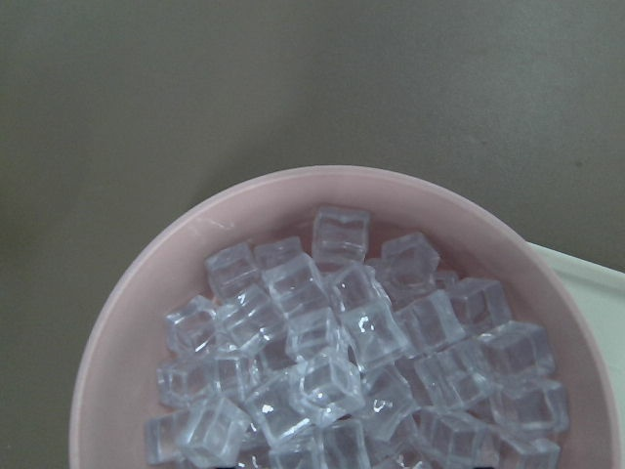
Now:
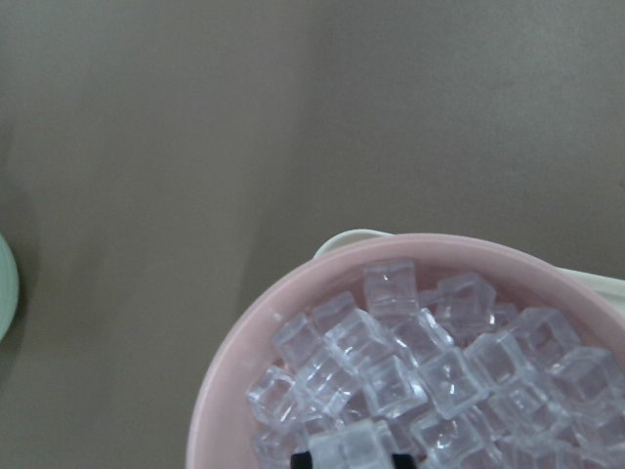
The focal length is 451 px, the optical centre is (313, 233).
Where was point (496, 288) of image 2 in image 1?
[440, 253]
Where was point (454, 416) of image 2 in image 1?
[376, 375]
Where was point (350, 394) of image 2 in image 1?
[271, 338]
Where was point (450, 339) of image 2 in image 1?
[384, 296]
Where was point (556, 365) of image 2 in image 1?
[486, 335]
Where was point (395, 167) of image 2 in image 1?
[358, 126]
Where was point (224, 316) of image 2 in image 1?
hidden
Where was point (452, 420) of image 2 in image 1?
[374, 379]
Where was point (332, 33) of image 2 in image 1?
out of view
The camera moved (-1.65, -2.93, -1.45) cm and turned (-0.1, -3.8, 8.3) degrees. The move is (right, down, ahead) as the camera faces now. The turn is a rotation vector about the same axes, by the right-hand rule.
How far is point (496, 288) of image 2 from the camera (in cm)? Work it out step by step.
In image 1: (440, 253)
Lens distortion: small
With the camera's turn undone = (440, 253) rotated by (0.1, 3.8, -8.3) degrees = (474, 232)
Disparity in y = 232 − 288 = -56 px
Pixels from centre = 232 − 233 = -1 px
Depth = (focal length × move down − pixels from centre × move ahead) / disparity = (451 × (-2.93) − (-1) × (-1.45)) / (-56) = (-1321.43 − 1.45) / (-56) = -1322.88 / (-56) = 23.6 cm
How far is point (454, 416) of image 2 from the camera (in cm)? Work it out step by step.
In image 1: (376, 375)
Lens distortion: small
With the camera's turn undone = (376, 375) rotated by (0.1, 3.8, -8.3) degrees = (427, 363)
Disparity in y = 363 − 416 = -53 px
Pixels from centre = 363 − 233 = 130 px
Depth = (focal length × move down − pixels from centre × move ahead) / disparity = (451 × (-2.93) − 130 × (-1.45)) / (-53) = (-1321.43 − (-188.5)) / (-53) = -1132.93 / (-53) = 21.4 cm
